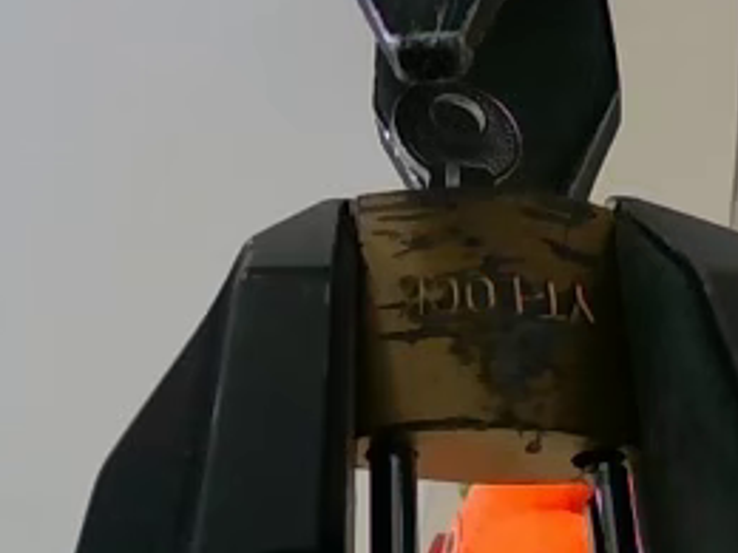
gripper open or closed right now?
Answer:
The black jaws look closed onto the object between them, rather than fully shut.
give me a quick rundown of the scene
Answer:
Two black gripper jaws sit on either side of a worn, brass-coloured padlock with upside-down lettering and dark shackle legs pointing down. A dark part with a round detail is just above it. The background is plain pale grey, with something bright orange visible at the bottom.
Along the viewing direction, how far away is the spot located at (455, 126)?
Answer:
Approximately 101 millimetres.
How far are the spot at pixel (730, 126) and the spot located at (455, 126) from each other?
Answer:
Approximately 419 millimetres.
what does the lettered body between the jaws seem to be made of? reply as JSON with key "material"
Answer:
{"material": "brass"}
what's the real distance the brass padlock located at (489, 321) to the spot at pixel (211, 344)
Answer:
Approximately 26 millimetres.
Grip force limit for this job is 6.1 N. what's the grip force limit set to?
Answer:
The grip force limit is 6.1 N.
